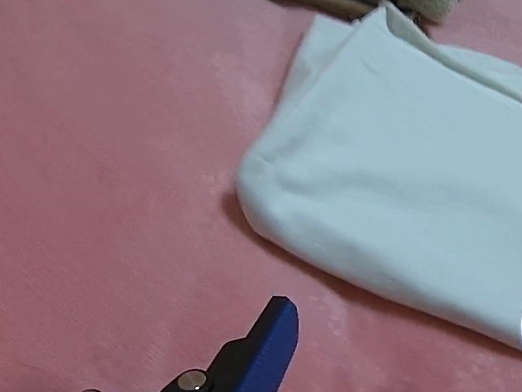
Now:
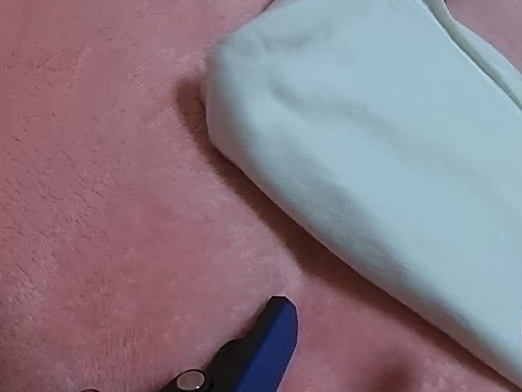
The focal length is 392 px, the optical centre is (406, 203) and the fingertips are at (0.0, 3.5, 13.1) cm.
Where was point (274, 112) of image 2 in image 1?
[289, 202]
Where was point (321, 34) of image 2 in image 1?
[311, 130]
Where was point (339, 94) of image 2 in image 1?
[338, 169]
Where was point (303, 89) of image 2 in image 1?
[307, 177]
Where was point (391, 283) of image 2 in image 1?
[412, 300]
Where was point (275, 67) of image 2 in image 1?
[280, 170]
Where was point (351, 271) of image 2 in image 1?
[378, 297]
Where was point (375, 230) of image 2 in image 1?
[386, 267]
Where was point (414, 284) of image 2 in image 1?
[433, 297]
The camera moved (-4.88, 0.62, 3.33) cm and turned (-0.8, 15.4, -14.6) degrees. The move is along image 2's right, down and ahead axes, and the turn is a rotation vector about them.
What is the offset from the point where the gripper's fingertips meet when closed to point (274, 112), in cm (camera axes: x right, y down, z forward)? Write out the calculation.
Match in image 1: (289, 202)
Lens distortion: small
Corrected for the turn = (289, 202) rotated by (0.8, -15.4, 14.6) degrees = (168, 148)
Parallax in x = 168 - 274 = -106 px
Pixels from centre = 168 - 406 = -238 px
Depth = (focal length × move right - pixels from centre × move ahead) / parallax = (392 × (-4.88) - (-238) × 3.33) / (-106) = (-1912.96 - (-792.54)) / (-106) = -1120.42 / (-106) = 10.6 cm
Right of the camera ≈ -3.8 cm
Down from the camera ≈ -2.6 cm
Offset = (right, down, depth) - fingertips = (-3.8, -2.6, 10.6) - (0.0, 3.5, 13.1) = (-3.8, -6.1, -2.5) cm
Between the fingers? no
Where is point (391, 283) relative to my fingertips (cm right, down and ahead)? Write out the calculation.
Match in image 1: (412, 300)
Lens distortion: small
Corrected for the turn = (412, 300) rotated by (0.8, -15.4, 14.6) degrees = (280, 283)
Parallax in x = 280 - 391 = -111 px
Pixels from centre = 280 - 406 = -126 px
Depth = (focal length × move right - pixels from centre × move ahead) / parallax = (392 × (-4.88) - (-126) × 3.33) / (-111) = (-1912.96 - (-419.58)) / (-111) = -1493.38 / (-111) = 13.5 cm
Right of the camera = (x - centre x) × depth / focal length = (391 - 406) × 13.5 / 392 = -0.5 cm
Down from the camera = (y - centre y) × depth / focal length = (283 - 203) × 13.5 / 392 = 2.8 cm
Offset = (right, down, depth) - fingertips = (-0.5, 2.8, 13.5) - (0.0, 3.5, 13.1) = (-0.5, -0.7, 0.4) cm
Between the fingers? maybe
